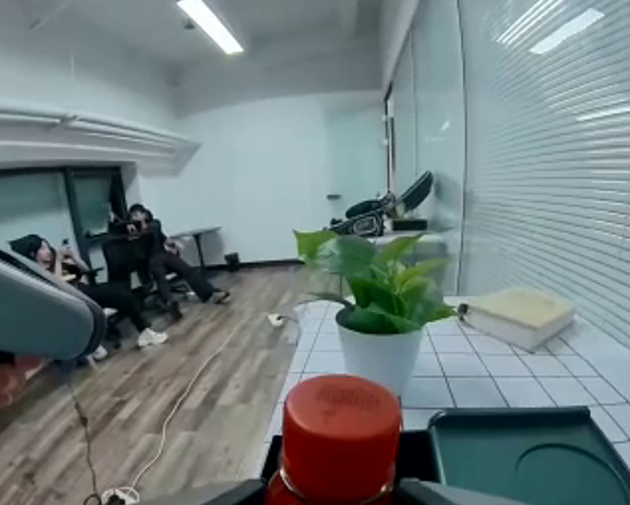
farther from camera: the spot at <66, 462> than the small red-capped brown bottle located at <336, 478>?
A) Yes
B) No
A) Yes
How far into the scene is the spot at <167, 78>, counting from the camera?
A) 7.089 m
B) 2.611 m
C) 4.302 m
C) 4.302 m
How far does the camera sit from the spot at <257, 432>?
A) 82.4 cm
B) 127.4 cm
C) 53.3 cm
B) 127.4 cm
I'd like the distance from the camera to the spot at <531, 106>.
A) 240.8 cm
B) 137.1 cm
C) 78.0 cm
C) 78.0 cm
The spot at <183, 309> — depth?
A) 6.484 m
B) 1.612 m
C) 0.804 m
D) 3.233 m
D) 3.233 m
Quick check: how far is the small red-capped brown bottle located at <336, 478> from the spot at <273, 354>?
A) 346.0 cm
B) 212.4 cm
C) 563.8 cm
B) 212.4 cm
